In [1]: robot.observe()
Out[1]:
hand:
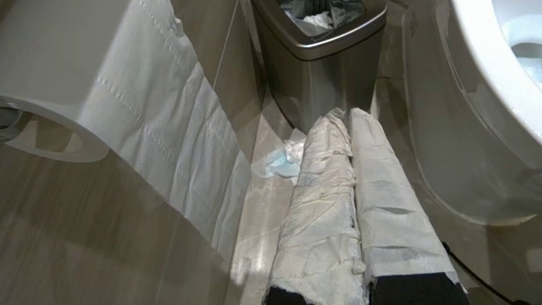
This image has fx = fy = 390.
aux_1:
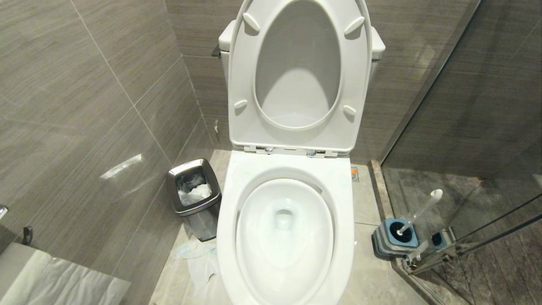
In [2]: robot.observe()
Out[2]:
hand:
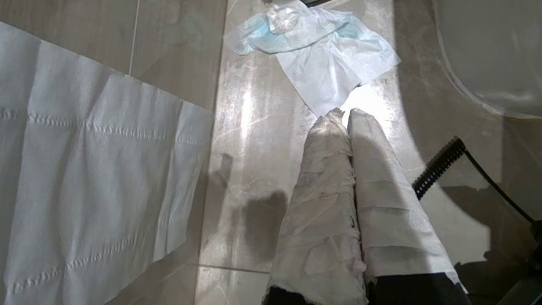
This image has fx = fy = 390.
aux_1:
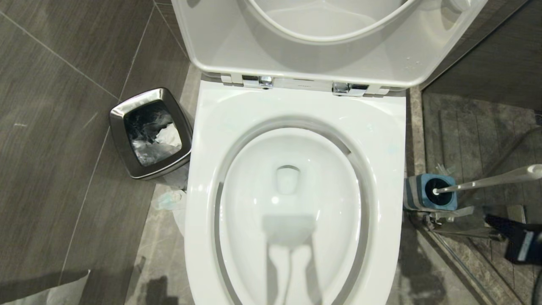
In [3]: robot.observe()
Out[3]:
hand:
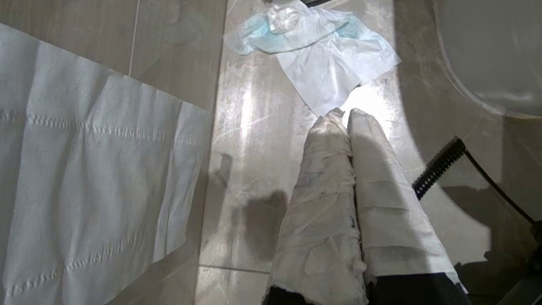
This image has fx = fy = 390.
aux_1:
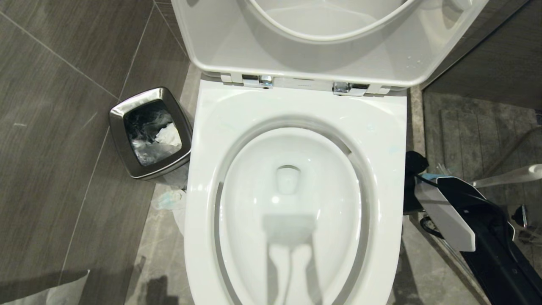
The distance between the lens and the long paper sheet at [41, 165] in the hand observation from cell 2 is 5.4 inches.
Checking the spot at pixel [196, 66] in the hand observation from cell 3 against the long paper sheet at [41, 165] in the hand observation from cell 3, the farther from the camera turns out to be the spot at pixel [196, 66] in the hand observation from cell 3.
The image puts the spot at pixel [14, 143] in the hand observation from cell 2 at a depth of 4.9 inches.
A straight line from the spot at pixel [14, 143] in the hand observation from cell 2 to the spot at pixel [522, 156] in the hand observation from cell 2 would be 26.5 inches long.
